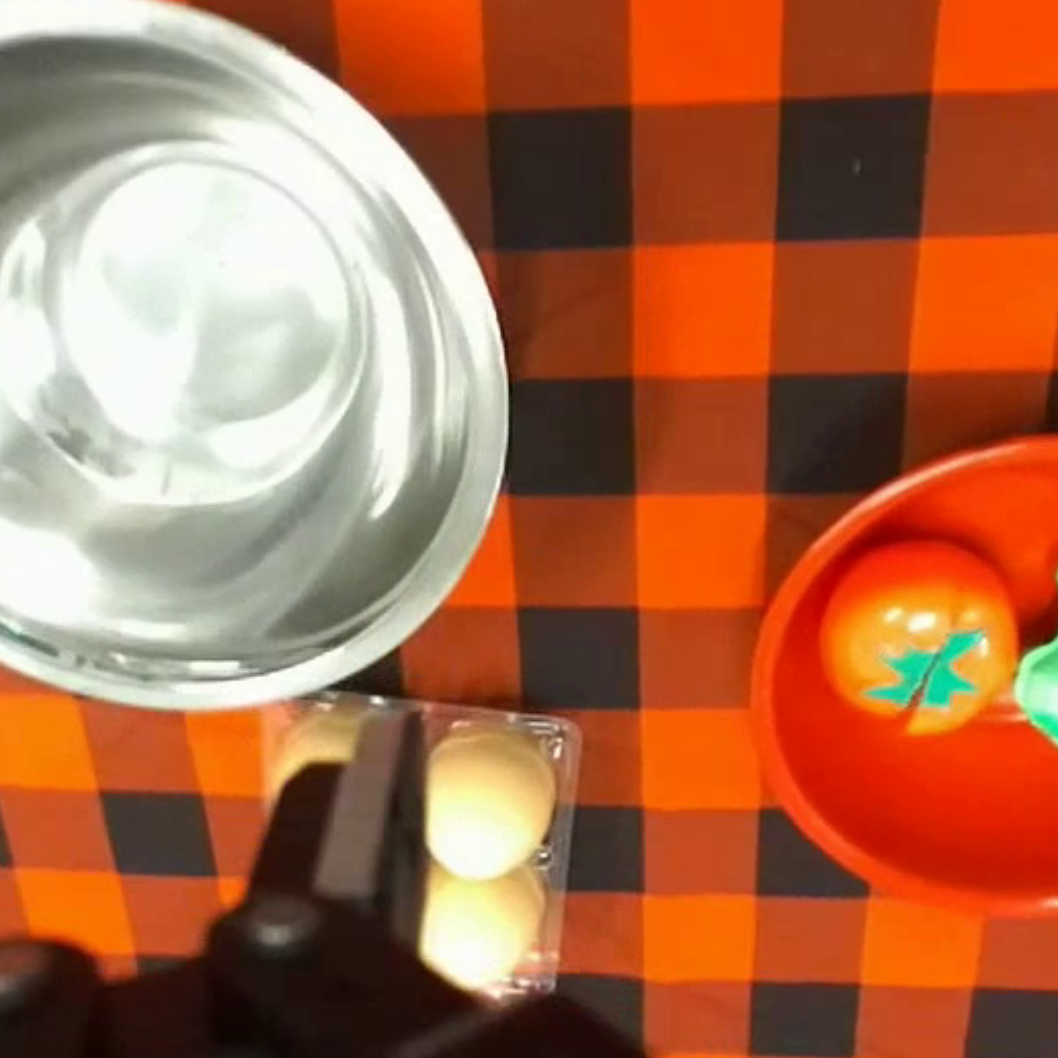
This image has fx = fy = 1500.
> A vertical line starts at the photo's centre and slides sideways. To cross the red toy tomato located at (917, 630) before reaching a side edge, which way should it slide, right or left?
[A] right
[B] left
A
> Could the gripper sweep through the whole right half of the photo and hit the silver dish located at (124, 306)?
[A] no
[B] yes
A
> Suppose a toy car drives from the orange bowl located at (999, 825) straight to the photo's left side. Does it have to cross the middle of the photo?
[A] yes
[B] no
A
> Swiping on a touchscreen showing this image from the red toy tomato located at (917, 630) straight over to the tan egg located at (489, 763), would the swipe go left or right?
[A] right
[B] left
B
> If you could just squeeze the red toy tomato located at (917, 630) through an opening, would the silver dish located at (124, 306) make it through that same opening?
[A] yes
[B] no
B
